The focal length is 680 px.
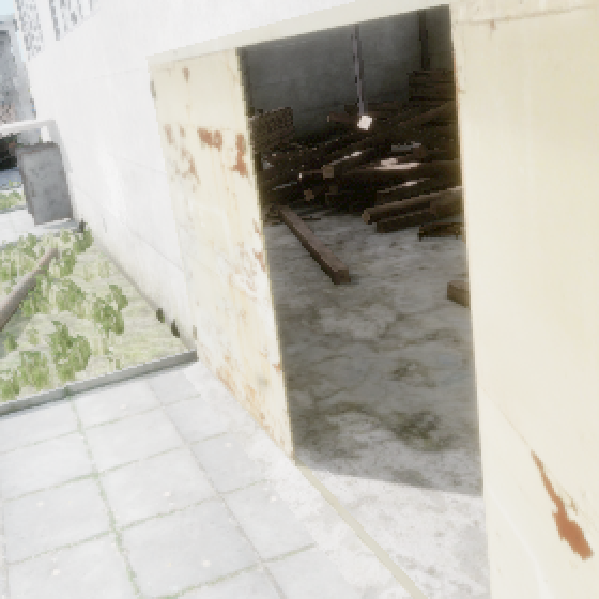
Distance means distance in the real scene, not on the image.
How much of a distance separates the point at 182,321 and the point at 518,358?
7133mm

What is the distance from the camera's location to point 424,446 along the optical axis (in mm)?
6949

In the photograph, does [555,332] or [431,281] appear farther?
[431,281]

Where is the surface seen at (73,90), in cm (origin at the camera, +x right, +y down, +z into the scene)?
(-487, -451, 1378)

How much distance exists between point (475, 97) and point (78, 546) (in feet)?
16.6

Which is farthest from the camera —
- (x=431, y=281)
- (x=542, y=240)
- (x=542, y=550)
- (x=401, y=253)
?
(x=401, y=253)

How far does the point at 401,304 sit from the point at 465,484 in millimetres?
4219

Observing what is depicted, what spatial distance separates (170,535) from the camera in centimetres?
608

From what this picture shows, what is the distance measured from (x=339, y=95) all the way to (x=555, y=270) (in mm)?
26748

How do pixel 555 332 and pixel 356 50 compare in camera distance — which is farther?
pixel 356 50

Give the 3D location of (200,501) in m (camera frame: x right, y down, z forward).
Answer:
(-0.98, 1.86, 6.50)

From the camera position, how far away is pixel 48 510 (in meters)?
6.50

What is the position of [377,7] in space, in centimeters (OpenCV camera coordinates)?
(39, -154, 362)

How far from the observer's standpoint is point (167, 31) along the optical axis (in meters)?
6.95

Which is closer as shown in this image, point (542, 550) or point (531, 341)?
point (531, 341)

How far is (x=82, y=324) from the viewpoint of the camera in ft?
36.7

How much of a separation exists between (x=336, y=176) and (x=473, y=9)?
12308mm

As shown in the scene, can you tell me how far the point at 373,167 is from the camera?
15251 millimetres

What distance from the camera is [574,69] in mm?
2157

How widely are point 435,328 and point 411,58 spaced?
880 inches

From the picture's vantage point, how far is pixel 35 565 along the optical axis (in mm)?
5788

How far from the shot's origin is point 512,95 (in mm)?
2609

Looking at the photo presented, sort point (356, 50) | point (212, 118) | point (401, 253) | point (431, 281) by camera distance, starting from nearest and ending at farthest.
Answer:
point (212, 118) < point (431, 281) < point (401, 253) < point (356, 50)
